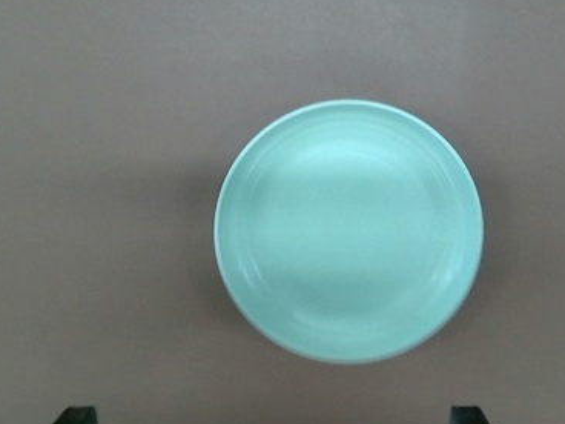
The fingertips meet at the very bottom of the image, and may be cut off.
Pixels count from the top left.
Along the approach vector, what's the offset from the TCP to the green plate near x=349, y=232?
294 millimetres
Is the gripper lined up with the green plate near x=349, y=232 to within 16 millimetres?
Nope
